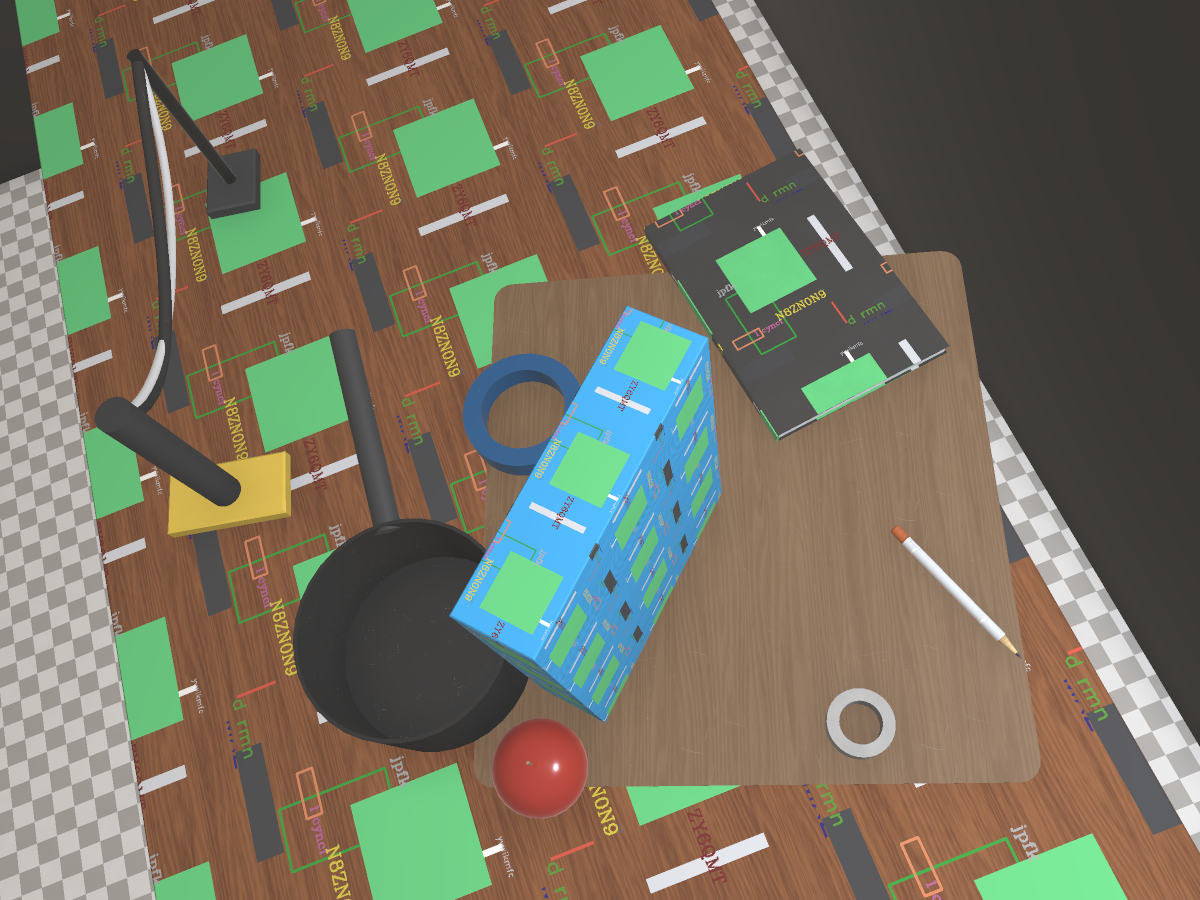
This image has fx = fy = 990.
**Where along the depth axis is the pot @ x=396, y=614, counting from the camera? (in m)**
Approximately 0.843 meters.

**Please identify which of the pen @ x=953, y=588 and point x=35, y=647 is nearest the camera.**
The pen @ x=953, y=588 sits closer.

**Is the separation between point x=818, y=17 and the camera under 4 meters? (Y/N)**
Y

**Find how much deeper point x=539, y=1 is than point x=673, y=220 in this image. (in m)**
by 0.148 meters

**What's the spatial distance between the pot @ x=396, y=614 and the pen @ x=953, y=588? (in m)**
The distance is about 0.457 meters.

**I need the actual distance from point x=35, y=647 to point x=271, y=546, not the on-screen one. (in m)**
Roughly 0.936 meters.

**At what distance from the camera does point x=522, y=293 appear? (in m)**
0.950 meters from the camera.

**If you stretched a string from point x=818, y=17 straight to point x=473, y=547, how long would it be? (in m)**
roughly 1.195 meters

